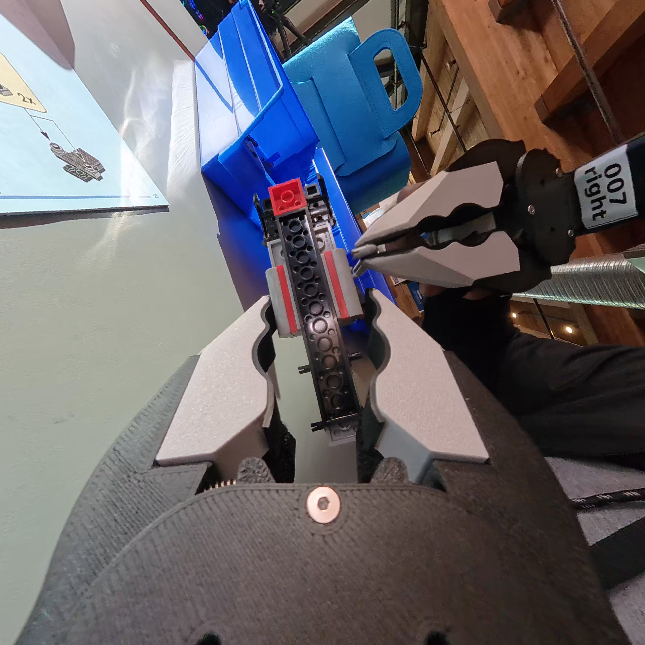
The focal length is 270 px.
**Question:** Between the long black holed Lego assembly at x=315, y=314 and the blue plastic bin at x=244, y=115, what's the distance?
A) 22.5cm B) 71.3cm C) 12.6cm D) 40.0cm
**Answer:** A

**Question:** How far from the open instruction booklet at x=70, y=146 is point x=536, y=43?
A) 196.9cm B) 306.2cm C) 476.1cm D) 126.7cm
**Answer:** C

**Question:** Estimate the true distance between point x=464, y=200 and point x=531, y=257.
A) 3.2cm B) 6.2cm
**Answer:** B

